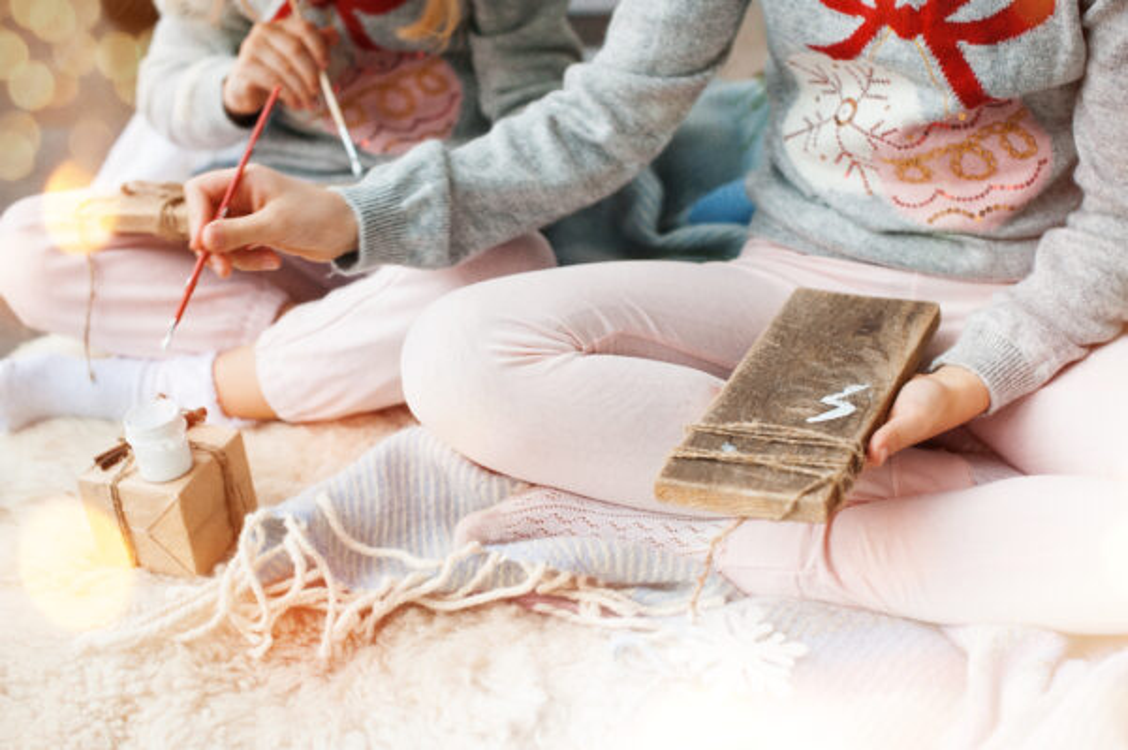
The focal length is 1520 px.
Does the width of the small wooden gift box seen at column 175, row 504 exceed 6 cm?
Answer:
Yep
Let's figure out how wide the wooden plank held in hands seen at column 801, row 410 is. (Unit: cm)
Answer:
11
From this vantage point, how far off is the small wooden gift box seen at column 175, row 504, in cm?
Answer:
119
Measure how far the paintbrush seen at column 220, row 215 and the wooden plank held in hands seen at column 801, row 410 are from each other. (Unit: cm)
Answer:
49
